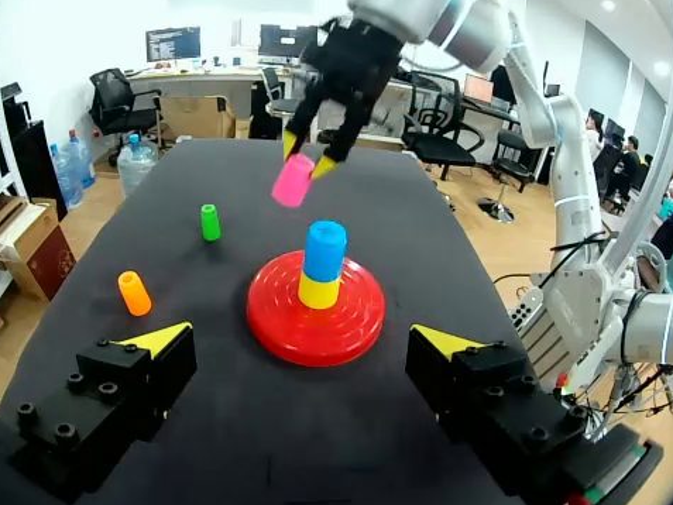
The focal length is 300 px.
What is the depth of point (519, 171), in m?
2.095
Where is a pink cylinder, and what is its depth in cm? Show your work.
Location: (292, 184)
Opposite edges: (282, 205), (306, 157)
Size in the image = √((306 - 282)² + (205 - 157)²) = 54 px
True size ≈ 6.4 cm
Distance = focal length × true size / size in the image = 300 × 6.4 / 54 = 35.6 cm
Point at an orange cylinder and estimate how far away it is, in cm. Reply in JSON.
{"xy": [131, 287], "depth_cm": 30.6}
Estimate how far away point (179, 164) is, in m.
0.721
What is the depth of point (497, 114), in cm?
221.9
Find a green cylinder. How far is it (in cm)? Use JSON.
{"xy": [208, 212], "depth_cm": 44.5}
